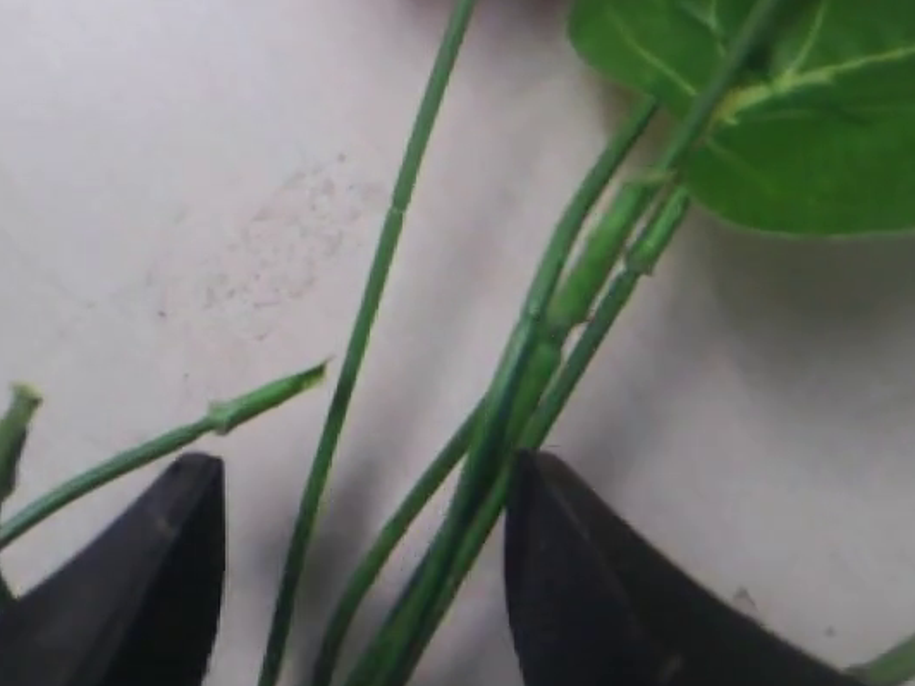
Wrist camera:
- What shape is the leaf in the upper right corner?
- It is broad and flat with a smooth, rounded edge.
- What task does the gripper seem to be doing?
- It seems to be reaching down to pick up some thin green stems.
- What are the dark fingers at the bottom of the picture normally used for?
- They are normally used for gripping and holding objects.
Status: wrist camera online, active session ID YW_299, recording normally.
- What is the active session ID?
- The active session ID is YW_299.
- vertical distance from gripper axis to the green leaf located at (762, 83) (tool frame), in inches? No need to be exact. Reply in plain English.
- Moving 2 in up aligns it.
